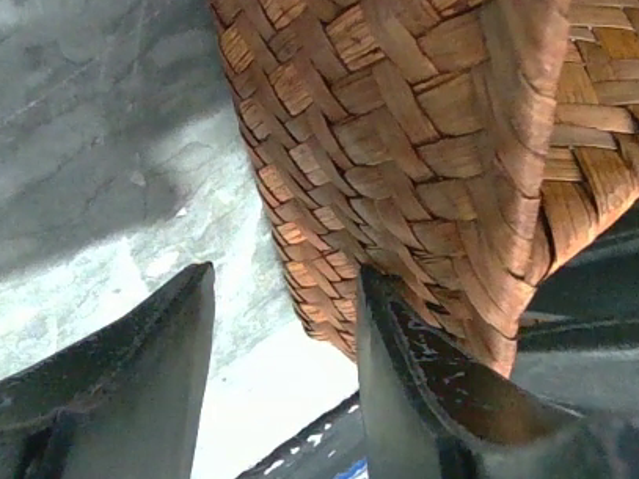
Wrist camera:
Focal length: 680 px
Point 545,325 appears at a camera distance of 6 inches.
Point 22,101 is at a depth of 5 inches.
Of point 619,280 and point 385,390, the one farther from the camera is point 619,280.
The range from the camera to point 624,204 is 5 inches.
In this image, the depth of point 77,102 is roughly 5 inches.
